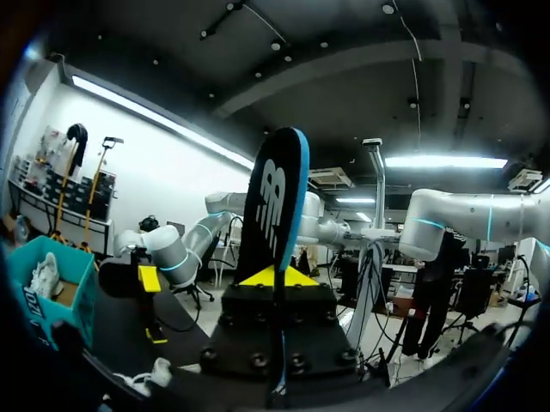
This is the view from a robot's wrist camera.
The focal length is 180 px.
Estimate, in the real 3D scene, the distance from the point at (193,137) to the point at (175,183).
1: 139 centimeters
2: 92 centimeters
2
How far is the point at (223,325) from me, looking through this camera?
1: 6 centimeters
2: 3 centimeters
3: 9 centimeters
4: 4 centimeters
1
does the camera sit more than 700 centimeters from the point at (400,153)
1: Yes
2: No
2
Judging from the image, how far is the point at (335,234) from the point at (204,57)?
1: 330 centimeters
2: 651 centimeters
1
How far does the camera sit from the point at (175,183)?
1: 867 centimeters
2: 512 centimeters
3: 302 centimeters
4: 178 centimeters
3
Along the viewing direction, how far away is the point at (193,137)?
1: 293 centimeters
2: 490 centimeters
1
